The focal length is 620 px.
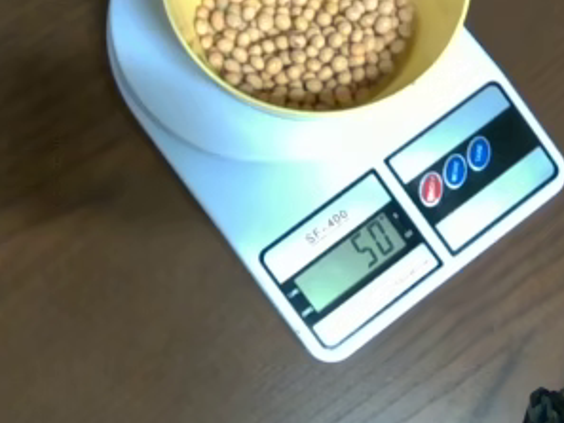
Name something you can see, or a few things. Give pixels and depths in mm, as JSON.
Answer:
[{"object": "beans", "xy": [302, 12], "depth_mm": 268}, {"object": "scale", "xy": [375, 249], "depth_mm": 285}]

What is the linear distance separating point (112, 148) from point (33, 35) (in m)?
0.074

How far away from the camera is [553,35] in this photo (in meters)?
0.327

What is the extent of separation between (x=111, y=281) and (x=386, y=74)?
0.523ft

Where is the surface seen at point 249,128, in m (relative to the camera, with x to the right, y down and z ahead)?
(-0.015, -0.037, 0.272)

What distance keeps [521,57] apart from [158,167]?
194mm

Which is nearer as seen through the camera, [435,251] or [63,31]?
[435,251]

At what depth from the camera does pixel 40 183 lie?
0.985ft

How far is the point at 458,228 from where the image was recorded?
0.290 metres

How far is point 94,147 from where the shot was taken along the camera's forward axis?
30.5cm

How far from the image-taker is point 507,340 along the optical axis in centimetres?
30.0

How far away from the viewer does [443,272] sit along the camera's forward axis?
0.943ft

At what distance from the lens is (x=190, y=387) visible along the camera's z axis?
288 millimetres

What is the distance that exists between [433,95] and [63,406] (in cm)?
22.7

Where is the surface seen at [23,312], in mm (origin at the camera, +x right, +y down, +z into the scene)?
(-124, 48, 290)

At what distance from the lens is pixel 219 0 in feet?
0.873
